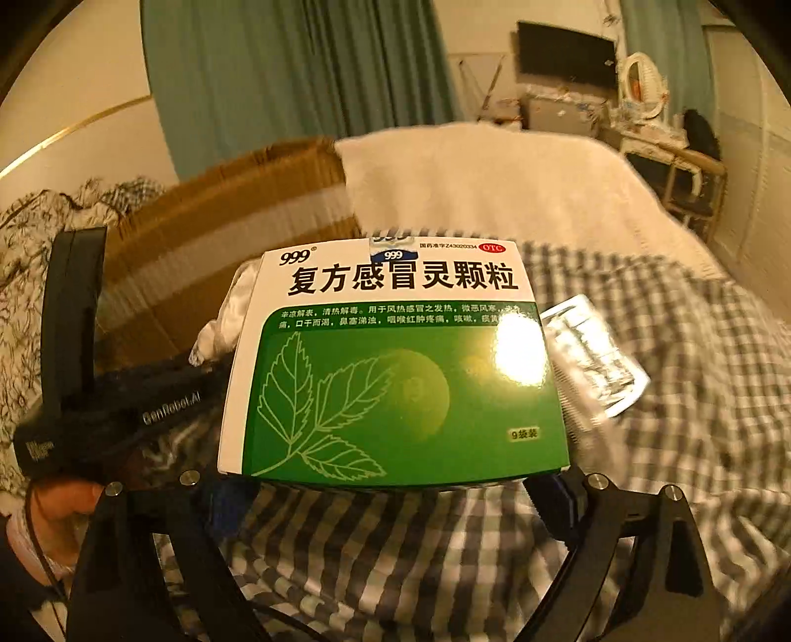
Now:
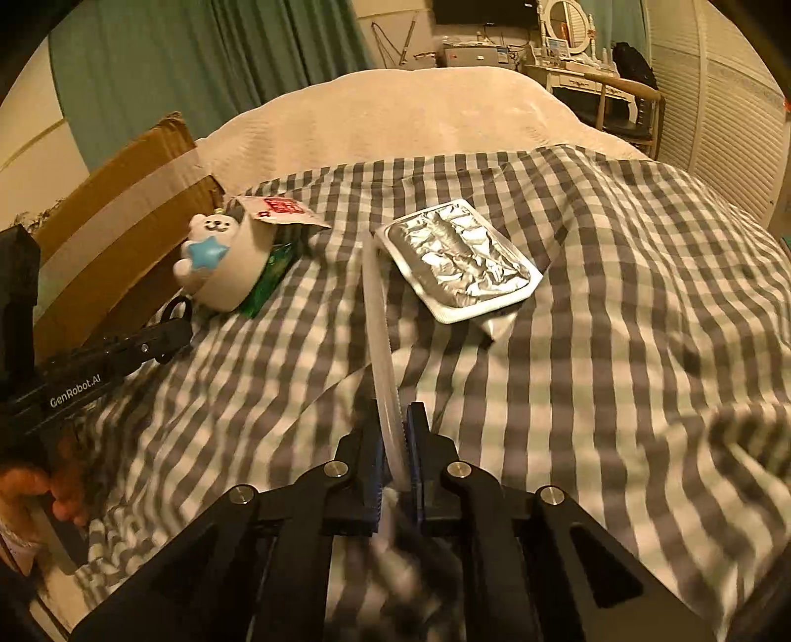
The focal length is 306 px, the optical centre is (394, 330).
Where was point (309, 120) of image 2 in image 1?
[428, 168]
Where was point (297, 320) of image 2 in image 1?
hidden
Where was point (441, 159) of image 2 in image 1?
[563, 252]
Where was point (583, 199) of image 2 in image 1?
[679, 325]
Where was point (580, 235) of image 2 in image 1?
[676, 359]
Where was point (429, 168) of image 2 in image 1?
[554, 259]
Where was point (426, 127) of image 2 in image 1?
[542, 205]
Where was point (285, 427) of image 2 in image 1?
hidden
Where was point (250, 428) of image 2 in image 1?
hidden
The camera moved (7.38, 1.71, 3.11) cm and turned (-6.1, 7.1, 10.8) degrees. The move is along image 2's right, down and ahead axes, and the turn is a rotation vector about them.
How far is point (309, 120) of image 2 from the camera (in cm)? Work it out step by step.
Same point in image 1: (428, 168)
Lens distortion: too large to triangulate
Estimated depth ≈ 34.8 cm
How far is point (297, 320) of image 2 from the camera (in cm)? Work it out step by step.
Same point in image 1: hidden, so can't triangulate
Estimated depth ≈ 17.5 cm
